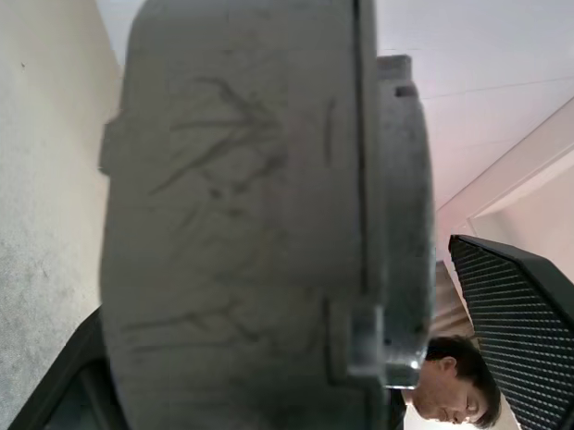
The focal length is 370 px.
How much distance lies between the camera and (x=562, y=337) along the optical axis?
0.062 meters

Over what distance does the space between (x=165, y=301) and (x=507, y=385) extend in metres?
0.074

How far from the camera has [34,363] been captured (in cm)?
21.4

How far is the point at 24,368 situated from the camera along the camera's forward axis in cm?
20.4

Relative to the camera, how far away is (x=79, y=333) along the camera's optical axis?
2.68 inches

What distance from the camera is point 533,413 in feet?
0.228

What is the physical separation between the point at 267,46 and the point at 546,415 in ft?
0.266

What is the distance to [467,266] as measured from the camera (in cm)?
9.4

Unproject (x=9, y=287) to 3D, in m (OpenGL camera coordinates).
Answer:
(-0.158, -0.041, -0.206)

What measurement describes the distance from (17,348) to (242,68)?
0.228 meters

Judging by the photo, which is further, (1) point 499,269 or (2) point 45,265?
(2) point 45,265

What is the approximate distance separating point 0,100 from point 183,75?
26.2 cm

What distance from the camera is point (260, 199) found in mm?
53

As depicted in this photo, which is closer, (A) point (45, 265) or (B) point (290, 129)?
(B) point (290, 129)

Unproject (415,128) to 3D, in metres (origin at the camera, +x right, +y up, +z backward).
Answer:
(0.023, 0.016, -0.065)

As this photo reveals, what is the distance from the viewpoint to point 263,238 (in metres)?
0.053

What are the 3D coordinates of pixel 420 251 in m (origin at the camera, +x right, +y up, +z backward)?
(0.024, -0.007, -0.066)

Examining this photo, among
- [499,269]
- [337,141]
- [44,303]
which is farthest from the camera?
[44,303]

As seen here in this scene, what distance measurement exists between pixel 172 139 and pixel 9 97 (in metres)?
0.275

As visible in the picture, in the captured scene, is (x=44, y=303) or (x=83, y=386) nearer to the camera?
(x=83, y=386)

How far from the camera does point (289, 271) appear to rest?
0.173 feet

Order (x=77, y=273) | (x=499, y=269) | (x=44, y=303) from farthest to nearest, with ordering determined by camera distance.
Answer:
(x=77, y=273)
(x=44, y=303)
(x=499, y=269)

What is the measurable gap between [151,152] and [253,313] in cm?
2.8
